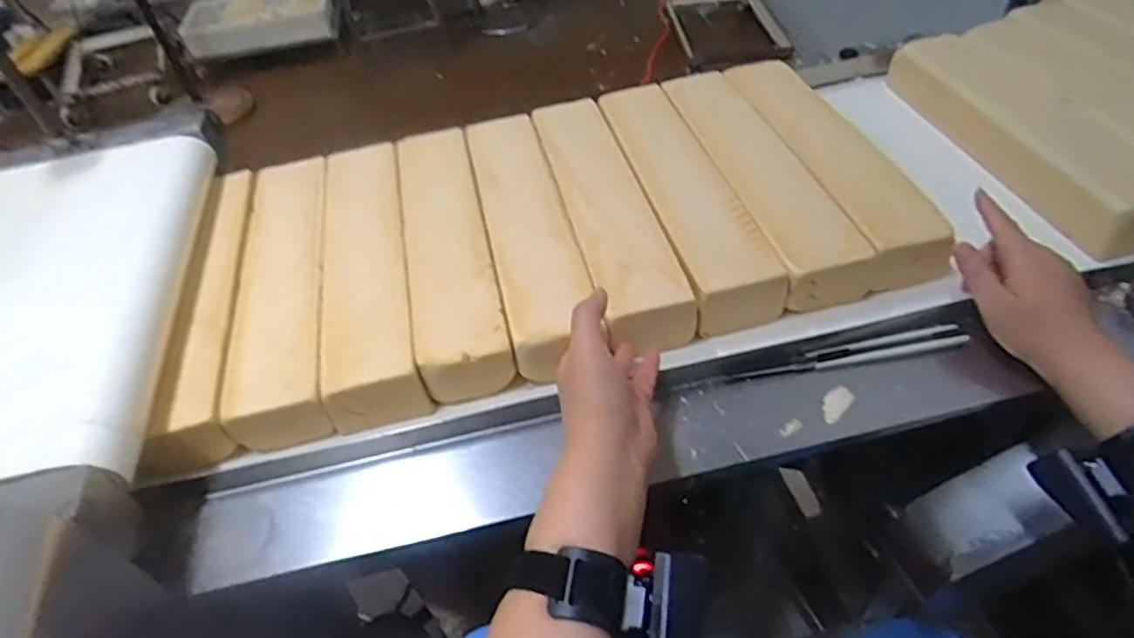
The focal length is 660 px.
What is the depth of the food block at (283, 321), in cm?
63.4
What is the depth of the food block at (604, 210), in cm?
64.8
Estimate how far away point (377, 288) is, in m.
0.61
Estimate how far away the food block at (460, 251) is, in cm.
64.7
